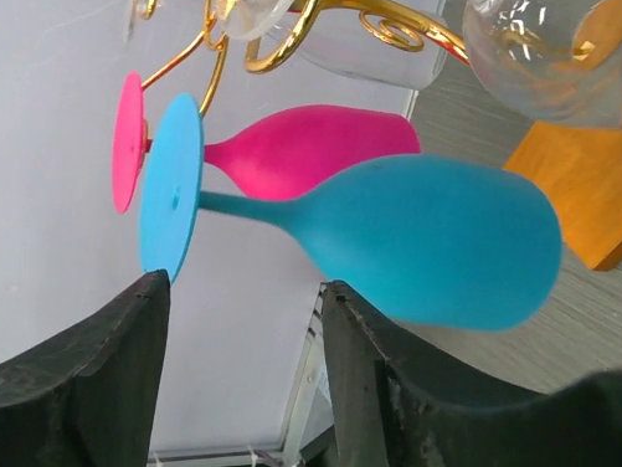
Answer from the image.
estimated 3D distance, pixel (x=502, y=240) to pixel (x=379, y=275): 52 millimetres
measured depth of pixel (x=383, y=251): 220 millimetres
pixel (x=453, y=277) depth estimate: 226 millimetres
pixel (x=271, y=461) z distance from camera: 824 millimetres
measured distance pixel (x=453, y=277) to pixel (x=268, y=185): 125 millimetres
pixel (x=502, y=240) depth value: 228 millimetres
excess range of pixel (x=600, y=342) relative to pixel (x=379, y=275): 191 millimetres
